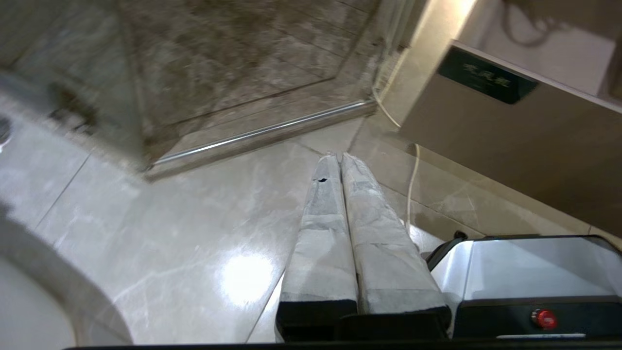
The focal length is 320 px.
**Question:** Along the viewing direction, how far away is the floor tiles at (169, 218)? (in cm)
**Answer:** I'd say 77 centimetres.

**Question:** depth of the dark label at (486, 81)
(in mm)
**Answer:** It's roughly 355 millimetres from the lens.

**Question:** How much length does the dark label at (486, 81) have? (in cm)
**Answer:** Roughly 10 centimetres at its longest.

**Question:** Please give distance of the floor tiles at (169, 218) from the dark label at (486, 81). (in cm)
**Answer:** approx 71 centimetres

